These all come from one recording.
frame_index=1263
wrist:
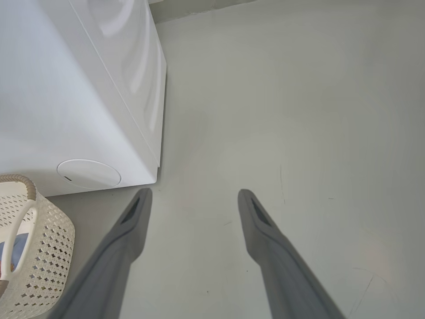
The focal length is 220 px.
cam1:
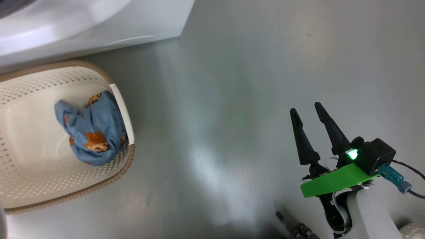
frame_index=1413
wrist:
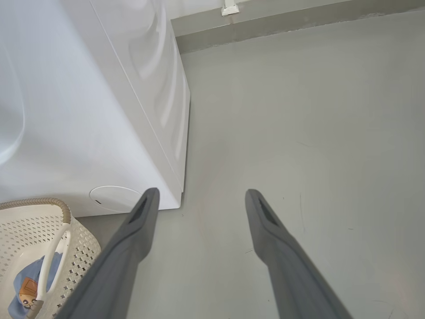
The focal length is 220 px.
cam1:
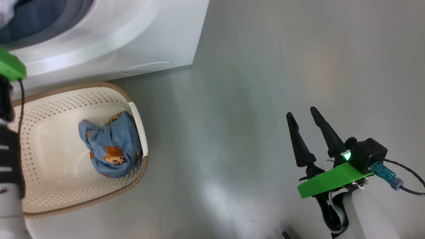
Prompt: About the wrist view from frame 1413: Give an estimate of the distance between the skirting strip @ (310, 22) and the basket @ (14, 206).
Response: That's roughly 101.2cm.

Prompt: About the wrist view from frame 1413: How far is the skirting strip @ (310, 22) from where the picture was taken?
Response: Around 78.4cm.

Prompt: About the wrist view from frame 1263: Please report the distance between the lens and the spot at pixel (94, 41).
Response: Close to 23.2cm.

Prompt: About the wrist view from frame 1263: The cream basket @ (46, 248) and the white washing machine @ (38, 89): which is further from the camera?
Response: The cream basket lies farther out.

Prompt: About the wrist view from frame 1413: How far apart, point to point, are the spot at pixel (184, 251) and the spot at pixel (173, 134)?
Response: Close to 22.3cm.

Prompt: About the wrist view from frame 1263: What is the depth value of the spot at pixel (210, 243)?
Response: 34.9cm or so.

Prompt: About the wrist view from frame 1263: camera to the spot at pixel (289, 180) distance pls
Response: Roughly 39.0cm.

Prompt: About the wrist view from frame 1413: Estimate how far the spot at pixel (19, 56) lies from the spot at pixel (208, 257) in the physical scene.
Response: The distance is about 37.4cm.

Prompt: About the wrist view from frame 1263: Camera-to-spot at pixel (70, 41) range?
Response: Maybe 19.0cm.

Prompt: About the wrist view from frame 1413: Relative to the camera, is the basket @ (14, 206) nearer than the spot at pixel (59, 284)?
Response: No.

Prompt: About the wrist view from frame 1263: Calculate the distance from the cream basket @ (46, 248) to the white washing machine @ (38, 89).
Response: They're about 23.2cm apart.

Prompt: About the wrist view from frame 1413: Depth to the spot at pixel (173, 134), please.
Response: That's 43.1cm.

